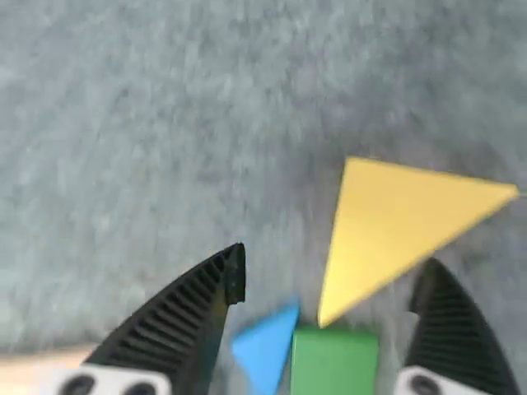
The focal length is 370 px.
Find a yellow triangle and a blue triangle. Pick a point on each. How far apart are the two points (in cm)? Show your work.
Yellow triangle: pixel (395, 226), depth ≈ 16.1 cm
Blue triangle: pixel (268, 349), depth ≈ 16.1 cm
Difference across the image ≈ 7.7 cm
Depth difference = 16.1 - 16.1 = 0.0 cm
Total distance = sqrt(difference across the image^2 + depth difference^2) = sqrt(7.7^2 + 0.0^2) = 7.7 cm
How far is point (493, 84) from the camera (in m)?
0.159
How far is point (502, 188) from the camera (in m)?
0.159
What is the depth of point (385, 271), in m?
0.162
